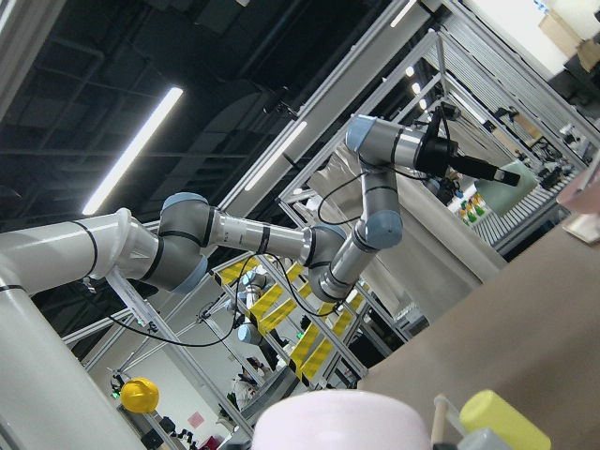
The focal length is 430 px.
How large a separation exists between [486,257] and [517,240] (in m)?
0.216

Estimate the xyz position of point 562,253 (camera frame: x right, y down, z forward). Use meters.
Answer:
(0.730, 0.084, 1.206)

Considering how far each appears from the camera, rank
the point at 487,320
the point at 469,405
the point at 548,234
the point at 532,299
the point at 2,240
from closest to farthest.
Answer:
the point at 469,405
the point at 2,240
the point at 532,299
the point at 487,320
the point at 548,234

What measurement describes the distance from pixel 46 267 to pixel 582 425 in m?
0.899

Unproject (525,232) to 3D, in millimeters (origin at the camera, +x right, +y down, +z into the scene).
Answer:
(1052, 44, 2033)

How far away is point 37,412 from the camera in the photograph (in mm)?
607

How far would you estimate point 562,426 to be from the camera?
0.640 meters

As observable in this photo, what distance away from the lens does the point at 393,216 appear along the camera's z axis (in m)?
0.842

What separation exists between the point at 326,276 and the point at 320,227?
212mm

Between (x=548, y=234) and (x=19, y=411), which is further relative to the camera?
(x=548, y=234)

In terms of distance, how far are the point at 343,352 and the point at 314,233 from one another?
716 mm

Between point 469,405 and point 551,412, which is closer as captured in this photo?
point 469,405

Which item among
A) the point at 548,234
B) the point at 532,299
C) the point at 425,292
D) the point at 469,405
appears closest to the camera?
the point at 469,405

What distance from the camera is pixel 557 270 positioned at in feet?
3.728

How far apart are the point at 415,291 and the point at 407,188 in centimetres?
51.6

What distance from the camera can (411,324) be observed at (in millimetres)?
2226

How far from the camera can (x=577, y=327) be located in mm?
835

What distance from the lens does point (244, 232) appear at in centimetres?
117.8

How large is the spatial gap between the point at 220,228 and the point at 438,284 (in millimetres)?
1346

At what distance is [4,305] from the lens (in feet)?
2.145

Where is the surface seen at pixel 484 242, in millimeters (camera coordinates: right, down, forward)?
(860, 88, 2037)

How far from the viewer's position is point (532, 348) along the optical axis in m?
0.907

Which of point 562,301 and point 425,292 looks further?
point 425,292
